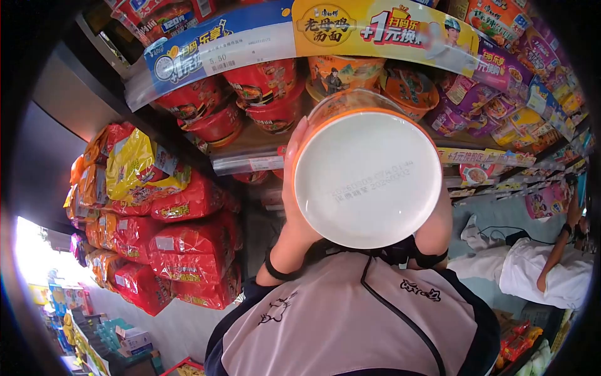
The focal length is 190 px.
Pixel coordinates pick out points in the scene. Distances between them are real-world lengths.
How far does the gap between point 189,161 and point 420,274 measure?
490 mm

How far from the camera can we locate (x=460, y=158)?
14.87 inches

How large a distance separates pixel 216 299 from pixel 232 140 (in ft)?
1.351

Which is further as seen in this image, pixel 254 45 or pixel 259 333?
pixel 259 333

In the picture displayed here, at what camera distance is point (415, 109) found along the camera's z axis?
0.965ft

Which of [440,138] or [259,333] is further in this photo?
[440,138]

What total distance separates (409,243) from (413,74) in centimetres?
34.3

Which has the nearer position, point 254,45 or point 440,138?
point 254,45

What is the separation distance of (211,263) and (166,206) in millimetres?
195

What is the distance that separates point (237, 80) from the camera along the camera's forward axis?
23.7 cm

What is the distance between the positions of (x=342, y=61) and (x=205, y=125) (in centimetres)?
25.8

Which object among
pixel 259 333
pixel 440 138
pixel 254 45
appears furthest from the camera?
pixel 440 138

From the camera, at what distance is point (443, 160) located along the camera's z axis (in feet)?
1.241

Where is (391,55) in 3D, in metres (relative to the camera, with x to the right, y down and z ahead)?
(0.081, -0.139, 0.138)

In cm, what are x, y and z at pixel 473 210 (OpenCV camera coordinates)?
(146.3, 11.6, 124.3)

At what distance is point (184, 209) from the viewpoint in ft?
1.278

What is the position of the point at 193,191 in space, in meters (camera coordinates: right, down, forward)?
(-0.269, -0.013, 0.394)

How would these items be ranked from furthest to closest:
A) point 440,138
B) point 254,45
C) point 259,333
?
point 440,138 → point 259,333 → point 254,45

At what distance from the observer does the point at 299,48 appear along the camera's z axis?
0.138 m

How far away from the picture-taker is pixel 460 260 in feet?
3.019

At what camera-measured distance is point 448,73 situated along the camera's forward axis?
243mm

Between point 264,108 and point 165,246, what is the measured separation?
377 millimetres

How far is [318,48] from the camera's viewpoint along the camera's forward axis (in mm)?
139
